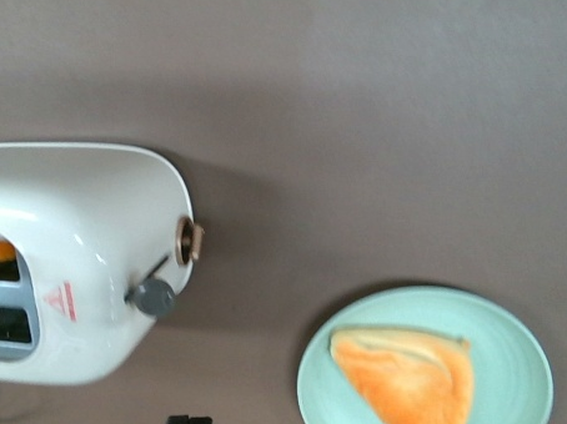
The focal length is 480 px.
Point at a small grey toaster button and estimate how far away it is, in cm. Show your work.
Pixel: (154, 296)
Edges: (138, 286), (171, 309)
Size in the image = √((171 - 138)² + (309 - 286)²) = 40 px
Real size ≈ 2.3 cm
Distance from the camera = focal length · real size / size in the image = 480 · 2.3 / 40 = 27.6 cm
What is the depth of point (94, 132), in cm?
40.0
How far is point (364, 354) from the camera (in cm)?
38.4
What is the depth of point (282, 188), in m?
0.38
